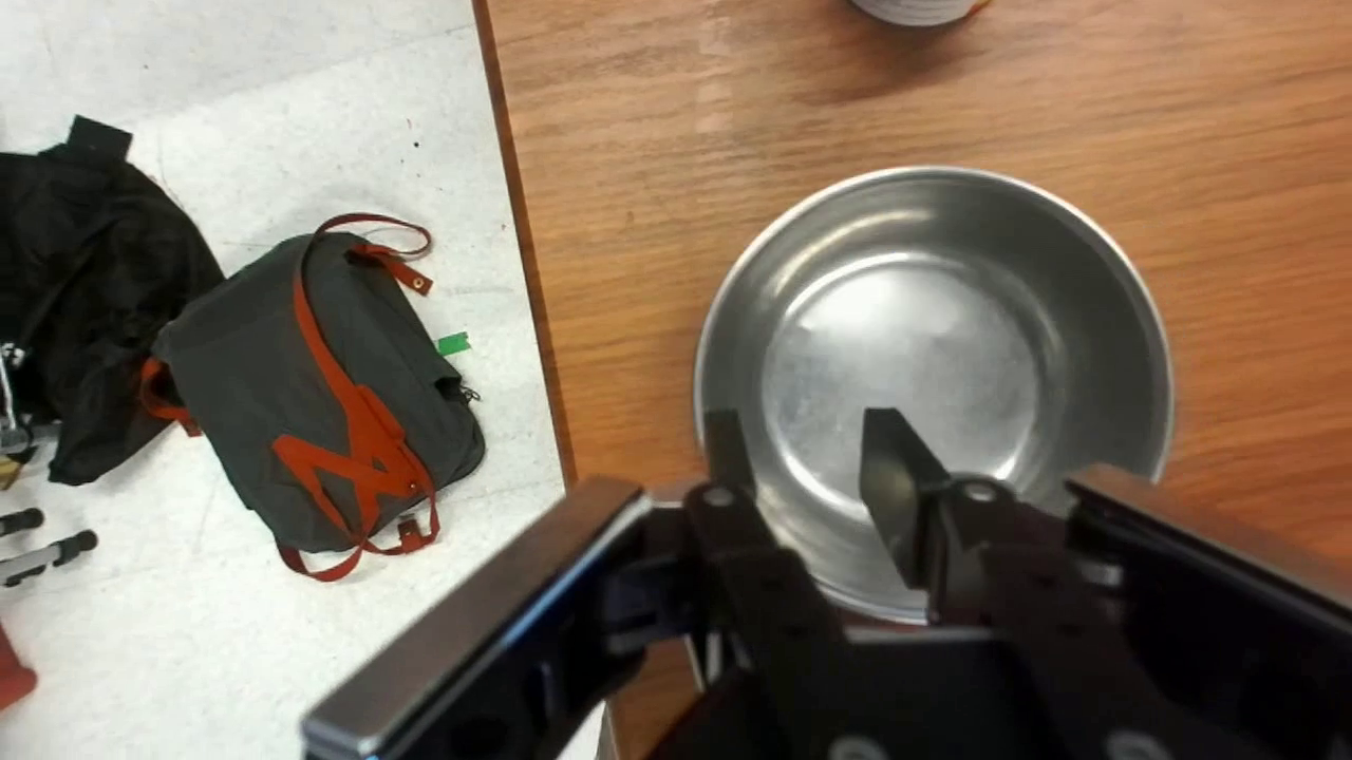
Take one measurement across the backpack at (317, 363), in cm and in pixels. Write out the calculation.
Physical size ≈ 41.3 cm
Edge pixels: (251, 264), (435, 539)
Size in pixels = √((435 − 251)² + (539 − 264)²) = 331 px
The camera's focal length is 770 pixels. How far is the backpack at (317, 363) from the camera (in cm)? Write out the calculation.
Distance = focal length × physical size ÷ size in pixels = 770 × 41.3 ÷ 331 = 96.1 cm
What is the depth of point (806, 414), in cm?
24.5
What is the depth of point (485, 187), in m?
1.004
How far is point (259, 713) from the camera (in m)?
1.075
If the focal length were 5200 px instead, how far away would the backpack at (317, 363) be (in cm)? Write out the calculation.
Distance = focal length × physical size ÷ size in pixels = 5200 × 41.3 ÷ 331 = 648.8 cm
